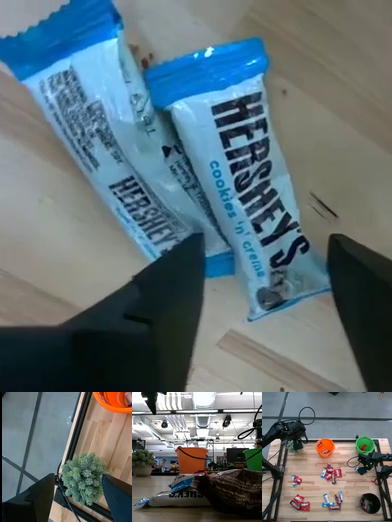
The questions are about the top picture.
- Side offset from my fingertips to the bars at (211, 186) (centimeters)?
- 1.9 centimeters to the left, approximately.
